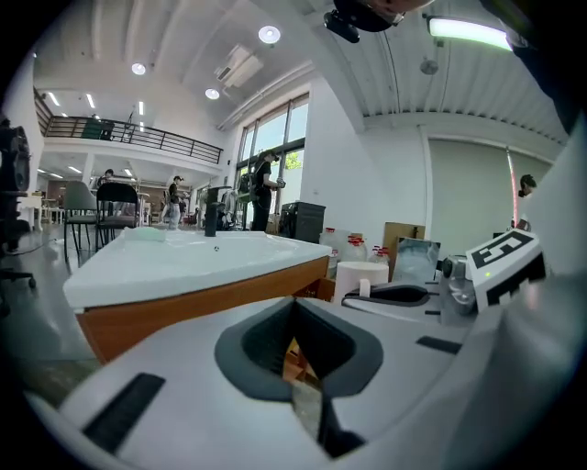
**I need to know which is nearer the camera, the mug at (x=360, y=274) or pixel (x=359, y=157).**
The mug at (x=360, y=274)

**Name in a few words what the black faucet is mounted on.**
The white sink countertop

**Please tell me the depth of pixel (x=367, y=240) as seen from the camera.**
6.9 ft

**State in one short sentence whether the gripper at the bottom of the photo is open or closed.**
The gripper is open.

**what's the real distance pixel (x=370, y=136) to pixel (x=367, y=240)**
6.0 ft

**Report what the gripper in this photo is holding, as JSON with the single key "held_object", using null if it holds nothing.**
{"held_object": null}

